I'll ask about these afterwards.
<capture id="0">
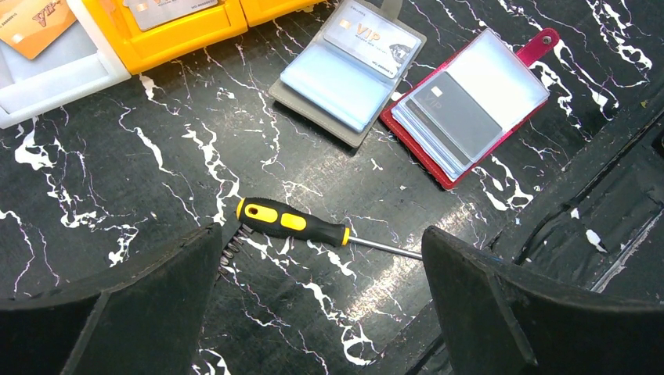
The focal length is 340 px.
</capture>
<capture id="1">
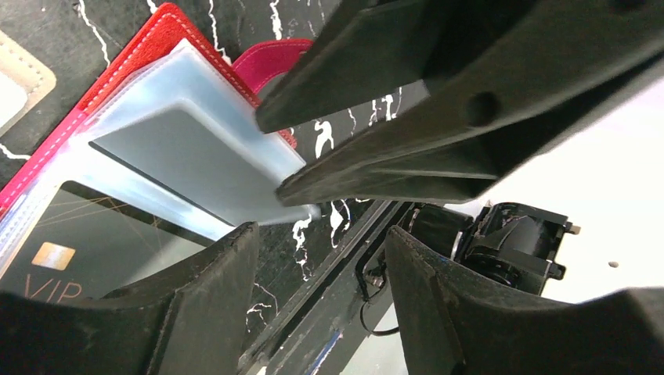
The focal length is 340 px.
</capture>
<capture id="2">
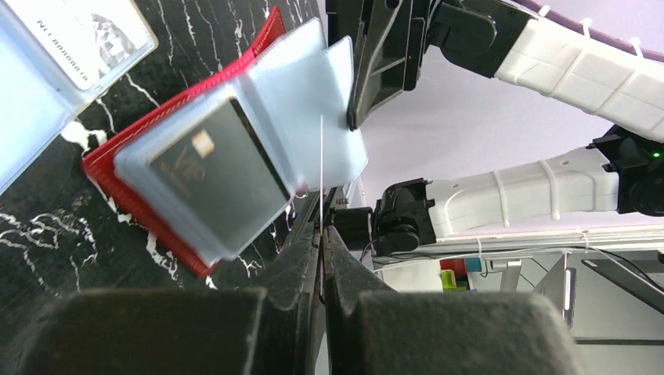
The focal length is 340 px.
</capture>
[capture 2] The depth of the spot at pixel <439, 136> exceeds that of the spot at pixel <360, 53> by 0.482m.
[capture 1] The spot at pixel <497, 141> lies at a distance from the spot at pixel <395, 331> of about 0.404m.
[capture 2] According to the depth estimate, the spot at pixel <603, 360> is 2.412m from the camera.
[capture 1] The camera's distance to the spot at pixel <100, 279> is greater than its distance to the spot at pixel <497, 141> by 0.024m.
